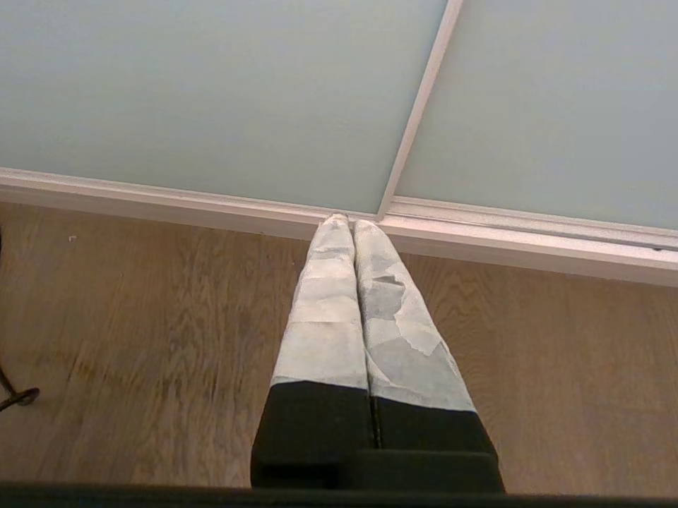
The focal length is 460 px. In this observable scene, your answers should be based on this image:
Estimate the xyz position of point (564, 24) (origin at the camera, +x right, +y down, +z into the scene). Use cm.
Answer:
(20.3, -20.8, 42.1)

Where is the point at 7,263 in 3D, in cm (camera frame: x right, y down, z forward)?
(-57.4, 1.6, 74.1)

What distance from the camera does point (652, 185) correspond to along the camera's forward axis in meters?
0.630

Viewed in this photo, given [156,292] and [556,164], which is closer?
[556,164]

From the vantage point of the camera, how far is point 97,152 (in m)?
0.660

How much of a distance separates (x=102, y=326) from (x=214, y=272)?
0.200 metres

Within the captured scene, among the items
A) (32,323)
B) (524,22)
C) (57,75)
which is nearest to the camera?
(524,22)

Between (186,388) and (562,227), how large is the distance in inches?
25.44

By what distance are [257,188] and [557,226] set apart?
483mm

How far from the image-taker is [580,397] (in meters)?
0.772

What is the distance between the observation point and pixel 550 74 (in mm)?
474

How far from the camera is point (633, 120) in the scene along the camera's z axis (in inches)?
20.71

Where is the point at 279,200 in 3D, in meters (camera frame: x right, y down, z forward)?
(-0.100, -0.089, 0.750)

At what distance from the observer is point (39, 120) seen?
0.602 meters

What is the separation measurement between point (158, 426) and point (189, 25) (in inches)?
21.63

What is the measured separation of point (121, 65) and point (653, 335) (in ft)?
3.103

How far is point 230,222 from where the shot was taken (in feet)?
2.601

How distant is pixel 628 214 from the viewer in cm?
70.4

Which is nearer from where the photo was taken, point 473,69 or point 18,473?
point 473,69

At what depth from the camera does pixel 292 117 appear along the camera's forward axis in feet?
1.842

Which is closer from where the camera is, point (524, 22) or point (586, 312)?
point (524, 22)

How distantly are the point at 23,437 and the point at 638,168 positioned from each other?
93.0cm

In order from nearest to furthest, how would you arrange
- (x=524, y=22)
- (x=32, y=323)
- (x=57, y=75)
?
1. (x=524, y=22)
2. (x=57, y=75)
3. (x=32, y=323)
